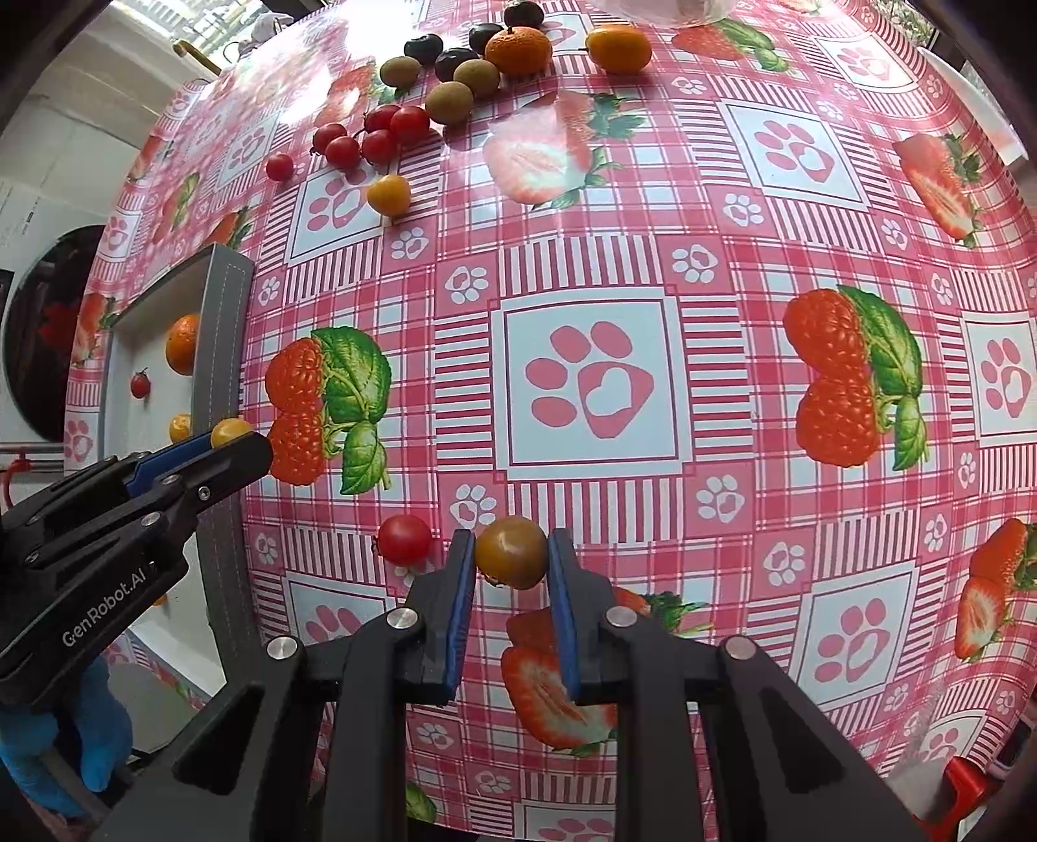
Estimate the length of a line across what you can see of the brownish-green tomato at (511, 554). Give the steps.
True size ~ 2.0 cm
Opposite edges: (511, 516), (511, 586)
Size in the image = 586 - 516 = 70 px
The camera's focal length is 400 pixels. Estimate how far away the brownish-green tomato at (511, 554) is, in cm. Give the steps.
Distance from the camera = focal length * true size / size in the image = 400 * 2.0 / 70 = 11.4 cm
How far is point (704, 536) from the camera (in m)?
0.14
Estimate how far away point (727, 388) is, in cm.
13.5
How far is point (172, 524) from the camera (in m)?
0.08
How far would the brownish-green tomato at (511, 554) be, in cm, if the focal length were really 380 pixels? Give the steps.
Distance from the camera = focal length * true size / size in the image = 380 * 2.0 / 70 = 10.9 cm
